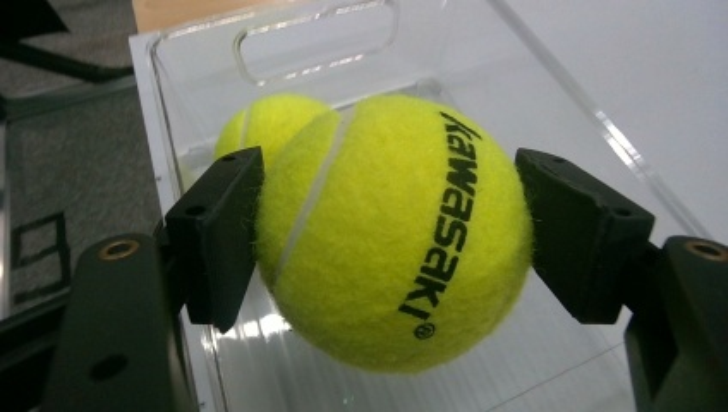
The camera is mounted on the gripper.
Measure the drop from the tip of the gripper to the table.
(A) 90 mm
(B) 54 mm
(A) 90 mm
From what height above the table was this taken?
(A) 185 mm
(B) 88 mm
(A) 185 mm
